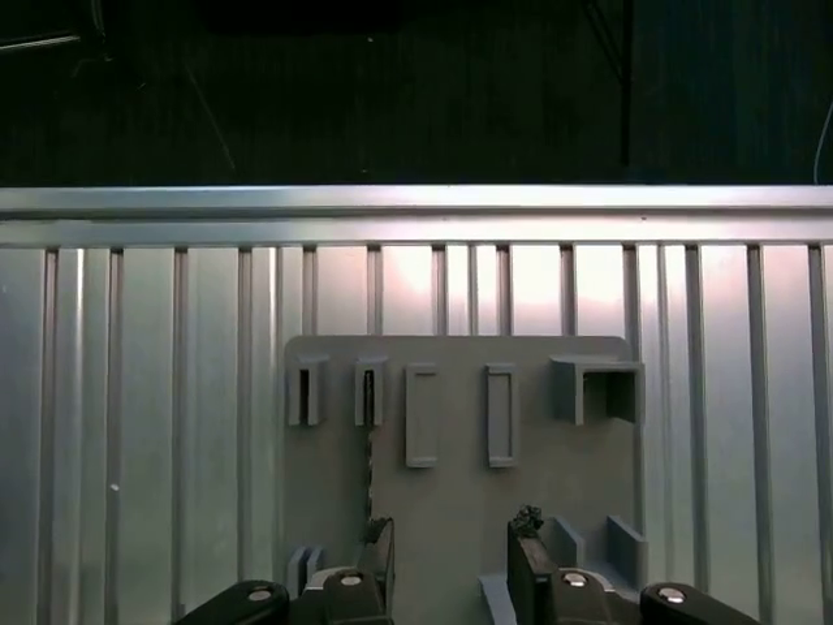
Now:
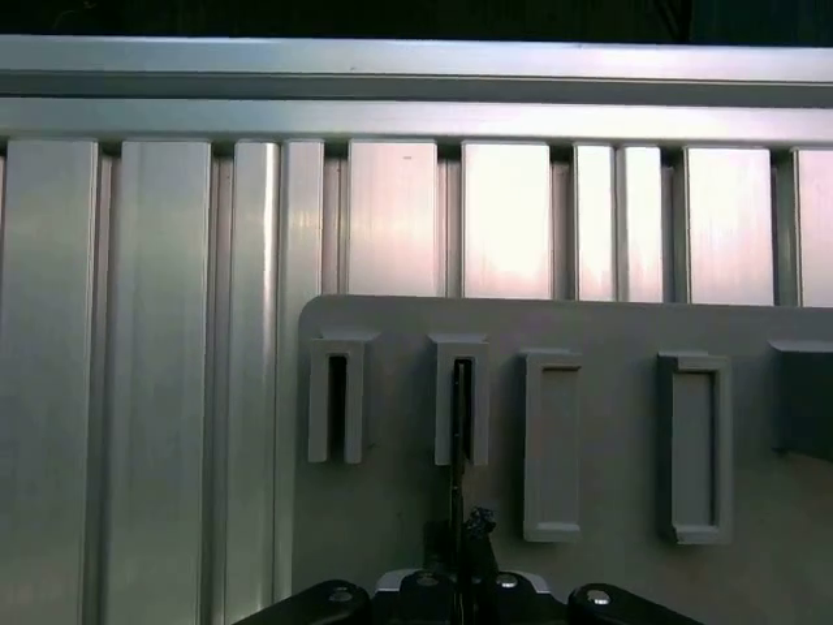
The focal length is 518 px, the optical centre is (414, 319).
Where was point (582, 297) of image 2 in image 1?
[448, 332]
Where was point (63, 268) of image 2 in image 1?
[156, 319]
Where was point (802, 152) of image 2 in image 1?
[577, 246]
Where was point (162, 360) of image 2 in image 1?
[213, 370]
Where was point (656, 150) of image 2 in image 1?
[493, 246]
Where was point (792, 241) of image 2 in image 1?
[572, 298]
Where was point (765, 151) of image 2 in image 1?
[557, 245]
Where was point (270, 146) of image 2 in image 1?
[271, 249]
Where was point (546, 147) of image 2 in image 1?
[429, 247]
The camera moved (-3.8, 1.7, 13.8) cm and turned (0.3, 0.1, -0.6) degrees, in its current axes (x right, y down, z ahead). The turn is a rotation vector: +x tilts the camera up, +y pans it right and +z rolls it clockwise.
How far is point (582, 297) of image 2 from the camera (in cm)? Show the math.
Match in image 1: (448, 332)
Lens distortion: small
Corrected for the turn = (448, 332) rotated by (-0.3, -0.1, 0.6) degrees = (447, 335)
Shift in x = 447 - 582 = -135 px
Pixels from centre = 447 - 414 = 33 px
Depth = (focal length * move right - pixels from centre * move ahead) / shift = (518 * (-3.8) - 33 * 13.8) / (-135) = (-1968.4 - 455.4) / (-135) = -2423.8 / (-135) = 18.0 cm
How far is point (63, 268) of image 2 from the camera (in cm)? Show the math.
Match in image 1: (156, 319)
Lens distortion: small
Corrected for the turn = (156, 319) rotated by (-0.3, -0.1, 0.6) degrees = (155, 319)
Shift in x = 155 - 63 = 92 px
Pixels from centre = 155 - 414 = -259 px
Depth = (focal length * move right - pixels from centre * move ahead) / shift = (518 * (-3.8) - (-259) * 13.8) / 92 = (-1968.4 - (-3574.2)) / 92 = 1605.8 / 92 = 17.5 cm
